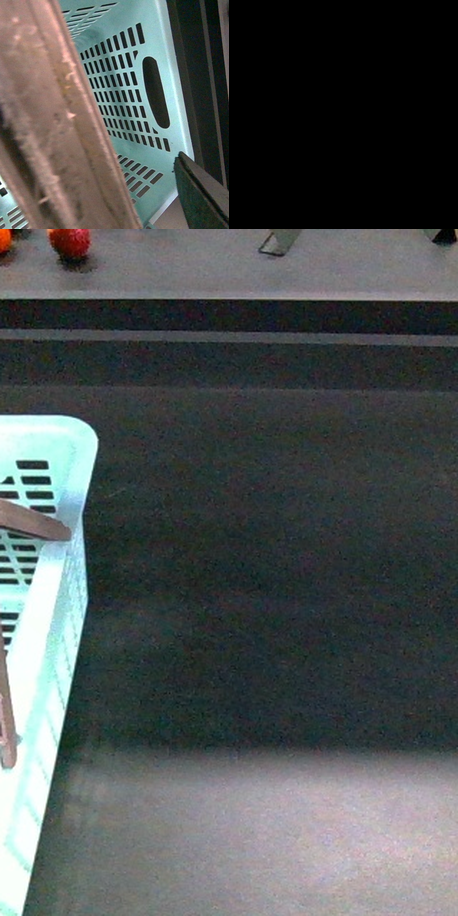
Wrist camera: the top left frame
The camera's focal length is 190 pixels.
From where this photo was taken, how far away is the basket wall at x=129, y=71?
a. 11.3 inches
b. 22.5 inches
a. 11.3 inches
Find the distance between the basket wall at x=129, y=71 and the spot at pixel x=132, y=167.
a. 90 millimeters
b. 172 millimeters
b. 172 millimeters
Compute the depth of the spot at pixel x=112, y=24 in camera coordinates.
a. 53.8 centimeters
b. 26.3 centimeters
b. 26.3 centimeters
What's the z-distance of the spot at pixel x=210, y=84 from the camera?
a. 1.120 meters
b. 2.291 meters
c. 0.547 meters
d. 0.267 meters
c. 0.547 meters
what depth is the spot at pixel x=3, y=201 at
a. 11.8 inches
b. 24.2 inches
a. 11.8 inches
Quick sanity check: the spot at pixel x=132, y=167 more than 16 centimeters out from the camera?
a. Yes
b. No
a. Yes
